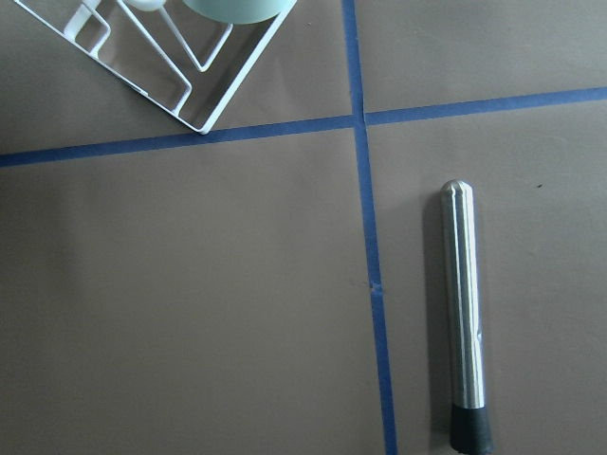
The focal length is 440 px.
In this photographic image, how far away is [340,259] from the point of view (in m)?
0.348

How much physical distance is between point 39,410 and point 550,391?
41.2cm

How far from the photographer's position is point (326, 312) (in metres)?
0.350

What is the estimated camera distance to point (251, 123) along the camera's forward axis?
1.132 feet

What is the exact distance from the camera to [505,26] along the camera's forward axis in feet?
1.114

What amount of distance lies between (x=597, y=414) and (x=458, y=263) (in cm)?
17.3

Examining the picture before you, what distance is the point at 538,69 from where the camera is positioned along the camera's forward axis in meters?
0.340

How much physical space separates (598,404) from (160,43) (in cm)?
44.9

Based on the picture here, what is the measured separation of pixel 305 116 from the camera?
34.4 cm

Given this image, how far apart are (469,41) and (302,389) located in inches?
11.92

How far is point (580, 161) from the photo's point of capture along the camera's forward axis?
13.51 inches

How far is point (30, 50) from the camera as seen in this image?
1.131 feet

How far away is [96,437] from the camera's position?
356mm

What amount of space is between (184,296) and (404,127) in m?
0.218

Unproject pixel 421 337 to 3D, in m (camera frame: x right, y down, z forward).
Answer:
(0.093, 0.086, 0.350)

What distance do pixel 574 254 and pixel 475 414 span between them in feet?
0.482

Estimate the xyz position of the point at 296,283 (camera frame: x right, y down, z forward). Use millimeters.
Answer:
(-6, 43, 350)

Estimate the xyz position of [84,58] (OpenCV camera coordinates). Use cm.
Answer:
(-17.1, -13.5, 34.4)
